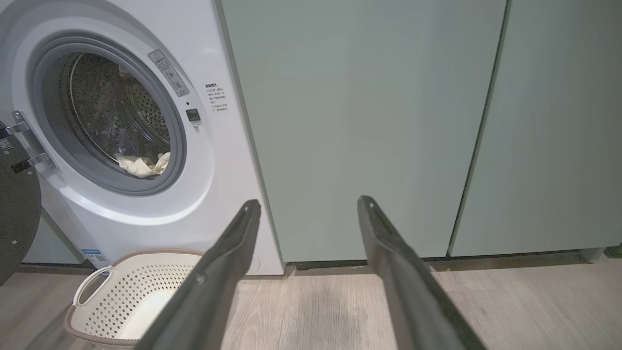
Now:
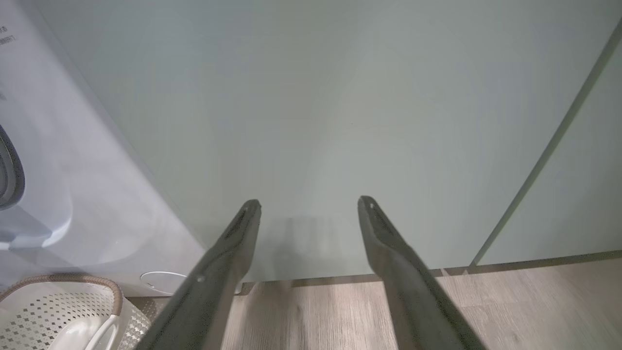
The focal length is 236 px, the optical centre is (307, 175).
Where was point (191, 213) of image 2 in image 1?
[272, 200]
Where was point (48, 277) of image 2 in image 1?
[155, 251]
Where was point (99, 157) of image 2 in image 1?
[238, 164]
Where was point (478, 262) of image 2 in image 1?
[451, 254]
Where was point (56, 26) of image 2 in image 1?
[247, 107]
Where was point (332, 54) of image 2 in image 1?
[353, 123]
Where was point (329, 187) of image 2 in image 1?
[349, 187]
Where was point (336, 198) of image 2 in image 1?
[353, 193]
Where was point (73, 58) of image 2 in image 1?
[249, 119]
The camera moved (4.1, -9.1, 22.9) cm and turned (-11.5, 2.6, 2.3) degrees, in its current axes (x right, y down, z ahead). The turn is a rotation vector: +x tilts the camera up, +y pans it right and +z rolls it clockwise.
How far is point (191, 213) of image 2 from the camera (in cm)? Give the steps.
Same point in image 1: (272, 200)
Lens distortion: small
Corrected for the turn = (272, 200) rotated by (11.5, -2.6, -2.3) degrees = (261, 154)
Disparity in x = 261 - 191 = 70 px
Pixels from centre = 261 - 307 = -46 px
Depth = (focal length × move right - pixels from centre × move ahead) / disparity = (236 × 4.1 - (-46) × 22.9) / 70 = (967.6 - (-1053.4)) / 70 = 2021 / 70 = 28.9 cm
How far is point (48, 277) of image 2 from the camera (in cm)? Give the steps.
Same point in image 1: (155, 251)
Lens distortion: too large to triangulate
Estimated depth ≈ 39.3 cm
